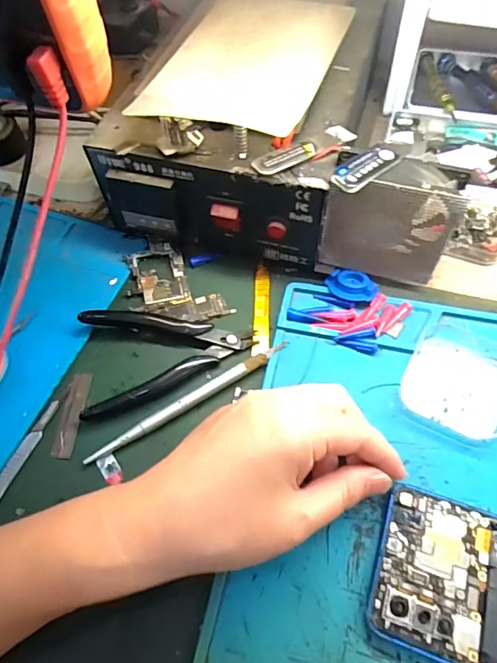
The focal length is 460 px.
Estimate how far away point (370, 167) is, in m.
0.267
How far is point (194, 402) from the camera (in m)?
0.287
